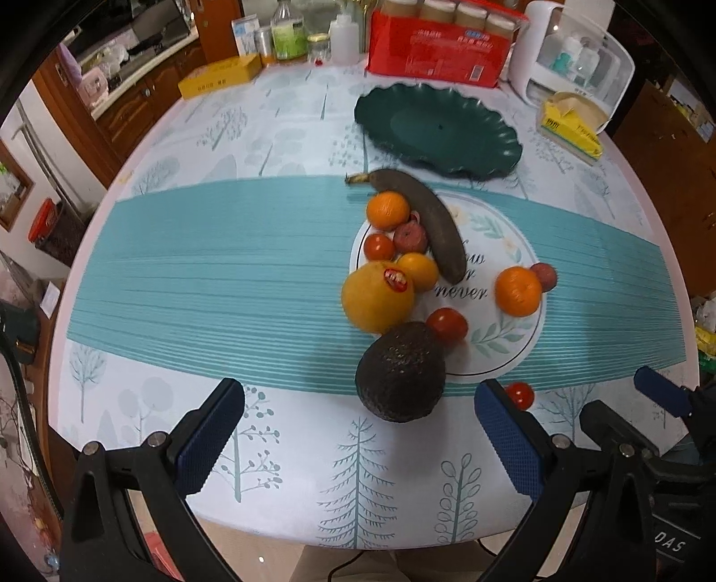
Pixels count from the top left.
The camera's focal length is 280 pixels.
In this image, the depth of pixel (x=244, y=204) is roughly 273 millimeters.
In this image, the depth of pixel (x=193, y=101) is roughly 398 millimeters.
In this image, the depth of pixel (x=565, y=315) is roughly 228 millimeters.
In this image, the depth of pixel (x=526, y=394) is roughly 182 millimeters.
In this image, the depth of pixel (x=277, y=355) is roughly 216 millimeters.
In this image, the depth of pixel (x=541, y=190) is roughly 291 millimeters.
